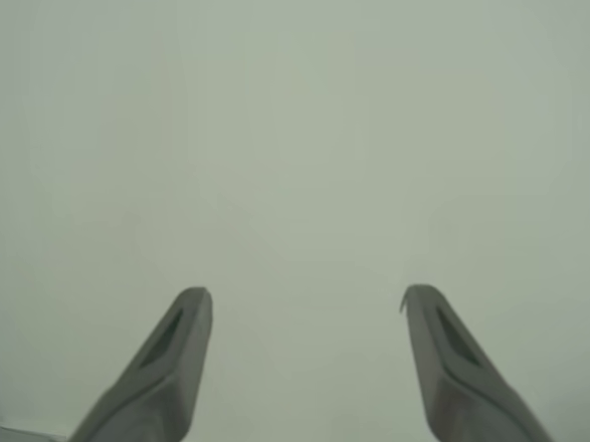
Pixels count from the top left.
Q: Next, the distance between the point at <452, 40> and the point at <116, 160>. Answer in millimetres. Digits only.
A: 349
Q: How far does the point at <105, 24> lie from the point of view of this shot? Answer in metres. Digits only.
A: 0.485
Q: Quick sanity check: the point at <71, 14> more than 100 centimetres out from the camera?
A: no
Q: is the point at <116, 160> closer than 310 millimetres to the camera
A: no
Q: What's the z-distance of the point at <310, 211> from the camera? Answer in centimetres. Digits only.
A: 49.8
